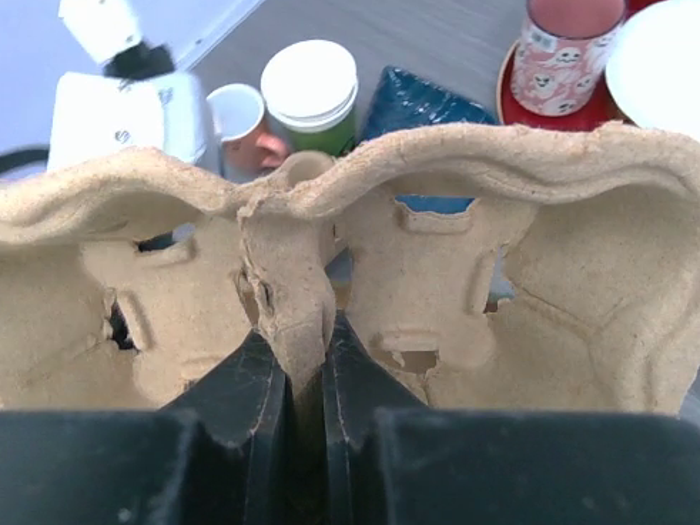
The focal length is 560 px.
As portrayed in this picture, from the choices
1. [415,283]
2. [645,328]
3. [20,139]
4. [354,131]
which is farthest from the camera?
[20,139]

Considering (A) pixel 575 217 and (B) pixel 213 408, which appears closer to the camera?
(B) pixel 213 408

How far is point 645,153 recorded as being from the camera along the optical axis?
9.6cm

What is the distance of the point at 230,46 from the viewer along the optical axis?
28.13 inches

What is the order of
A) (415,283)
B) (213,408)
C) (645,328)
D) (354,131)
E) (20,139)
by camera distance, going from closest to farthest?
1. (213,408)
2. (645,328)
3. (415,283)
4. (354,131)
5. (20,139)

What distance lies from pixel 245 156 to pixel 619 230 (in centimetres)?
50.0

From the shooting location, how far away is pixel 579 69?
21.24 inches

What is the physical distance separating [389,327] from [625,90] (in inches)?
21.05

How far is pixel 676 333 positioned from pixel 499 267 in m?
0.04

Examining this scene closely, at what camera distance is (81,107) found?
0.16 metres

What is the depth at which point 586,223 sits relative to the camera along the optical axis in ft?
0.42

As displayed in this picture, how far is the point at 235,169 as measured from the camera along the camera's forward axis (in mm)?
622

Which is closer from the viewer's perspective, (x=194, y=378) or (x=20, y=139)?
(x=194, y=378)

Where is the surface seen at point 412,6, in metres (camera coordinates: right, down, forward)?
(0.079, -0.323, 0.704)

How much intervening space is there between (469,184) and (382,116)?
1.755ft

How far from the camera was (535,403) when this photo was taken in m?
0.14

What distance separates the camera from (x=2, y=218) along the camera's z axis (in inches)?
4.10

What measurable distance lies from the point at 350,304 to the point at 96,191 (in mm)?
66

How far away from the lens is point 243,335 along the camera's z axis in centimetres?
14.9

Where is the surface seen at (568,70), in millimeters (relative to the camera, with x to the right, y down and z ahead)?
(208, -183, 541)

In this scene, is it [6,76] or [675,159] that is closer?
[675,159]

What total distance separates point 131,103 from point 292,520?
4.78 inches

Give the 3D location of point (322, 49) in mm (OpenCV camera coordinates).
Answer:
(-26, -202, 525)
